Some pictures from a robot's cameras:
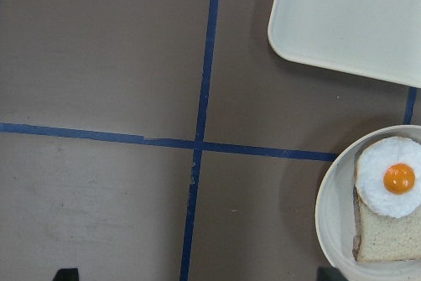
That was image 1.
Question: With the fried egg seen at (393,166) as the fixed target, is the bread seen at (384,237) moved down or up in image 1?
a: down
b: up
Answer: b

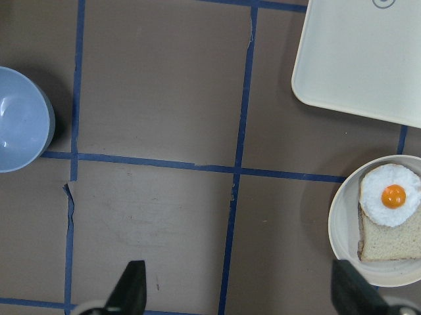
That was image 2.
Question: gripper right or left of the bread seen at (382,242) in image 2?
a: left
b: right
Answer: a

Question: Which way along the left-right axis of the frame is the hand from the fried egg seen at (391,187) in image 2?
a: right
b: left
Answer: b

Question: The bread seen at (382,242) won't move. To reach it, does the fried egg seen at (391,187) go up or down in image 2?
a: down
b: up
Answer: a

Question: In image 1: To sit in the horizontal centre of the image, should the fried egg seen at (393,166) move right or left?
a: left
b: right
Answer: a

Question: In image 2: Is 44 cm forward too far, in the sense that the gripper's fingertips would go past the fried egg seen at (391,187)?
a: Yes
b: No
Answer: a

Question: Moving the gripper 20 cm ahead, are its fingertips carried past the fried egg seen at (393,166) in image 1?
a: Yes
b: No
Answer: b

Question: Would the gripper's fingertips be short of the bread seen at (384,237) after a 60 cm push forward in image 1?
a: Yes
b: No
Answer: b

